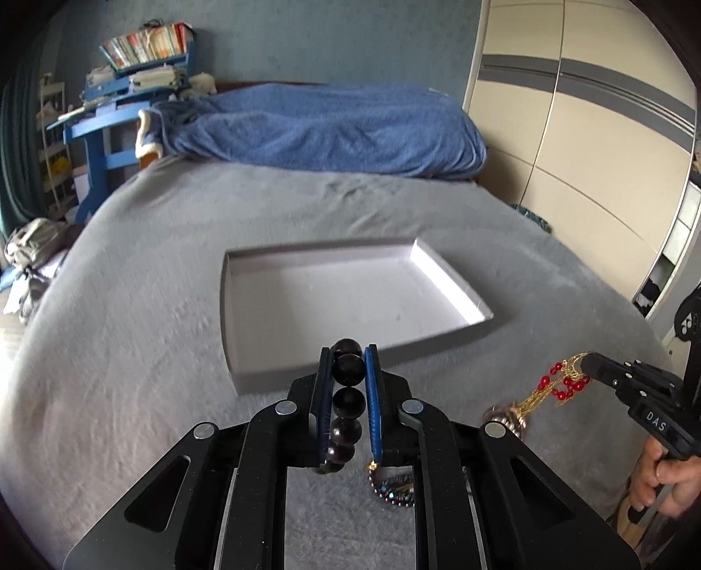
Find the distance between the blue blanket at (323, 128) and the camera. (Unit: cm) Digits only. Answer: 85.2
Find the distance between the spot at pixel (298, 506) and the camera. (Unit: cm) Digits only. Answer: 14.7
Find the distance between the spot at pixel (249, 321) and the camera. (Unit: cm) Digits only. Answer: 28.1
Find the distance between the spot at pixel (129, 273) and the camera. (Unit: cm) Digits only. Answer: 30.1
